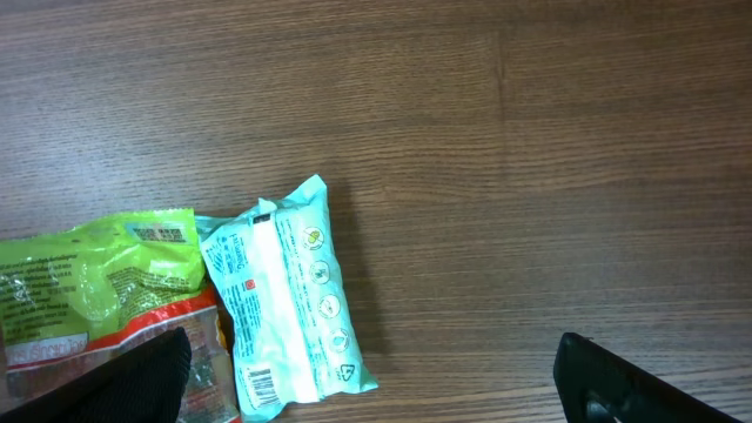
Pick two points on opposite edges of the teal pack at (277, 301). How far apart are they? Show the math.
Actual span: about 6.4 cm
Opposite edges: (231, 313), (341, 285)
Span in the image = sqrt((341 - 231)^2 + (313 - 285)^2) = 114 px
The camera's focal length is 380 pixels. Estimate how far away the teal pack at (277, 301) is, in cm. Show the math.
Distance = focal length * actual span / span in the image = 380 * 6.4 / 114 = 21.3 cm
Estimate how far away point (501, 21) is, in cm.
23.4
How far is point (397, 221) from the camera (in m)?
0.234
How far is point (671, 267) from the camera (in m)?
0.229
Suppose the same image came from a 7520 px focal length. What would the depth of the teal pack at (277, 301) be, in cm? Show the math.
Distance = focal length * actual span / span in the image = 7520 * 6.4 / 114 = 422.2 cm
